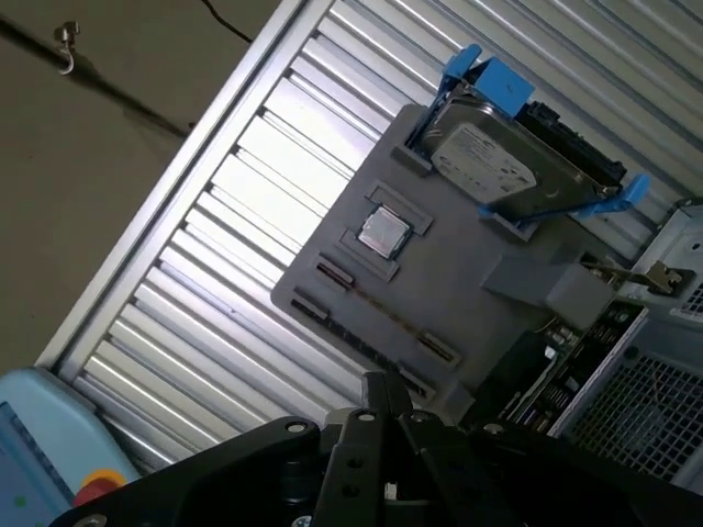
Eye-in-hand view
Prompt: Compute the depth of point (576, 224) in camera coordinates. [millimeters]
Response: About 374 mm

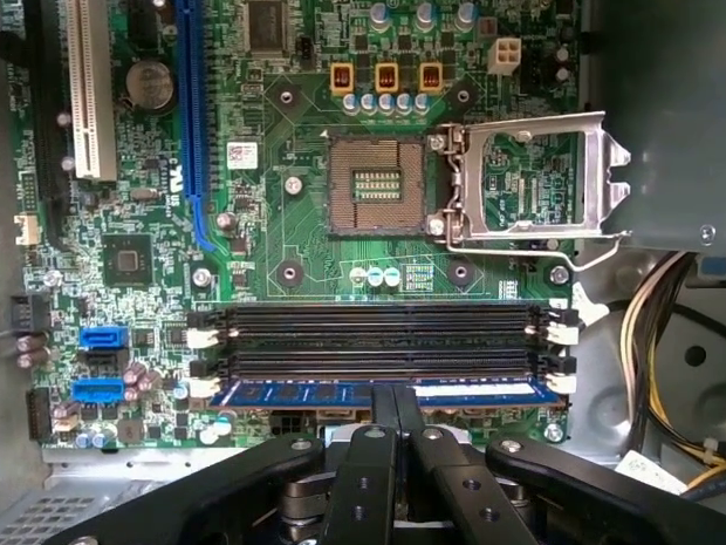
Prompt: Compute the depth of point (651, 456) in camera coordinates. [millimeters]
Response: About 216 mm

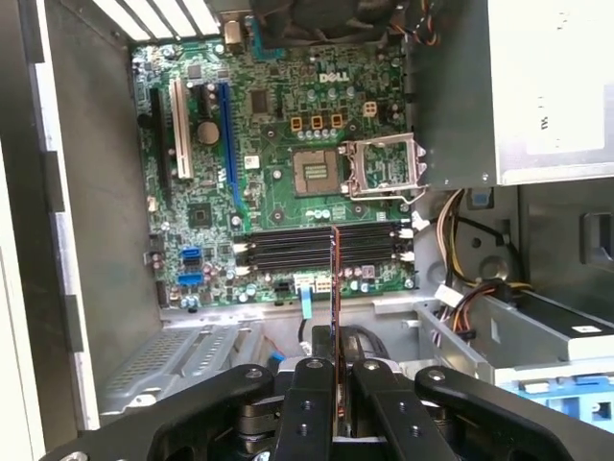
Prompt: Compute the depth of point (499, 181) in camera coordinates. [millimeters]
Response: About 212 mm

